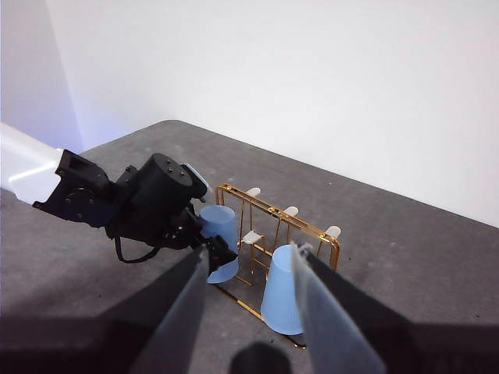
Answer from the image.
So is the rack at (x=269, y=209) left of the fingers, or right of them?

right

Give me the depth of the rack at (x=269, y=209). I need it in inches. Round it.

around 21 in

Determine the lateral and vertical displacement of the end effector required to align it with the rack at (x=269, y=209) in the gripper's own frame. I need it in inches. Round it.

1 in right and 6 in down

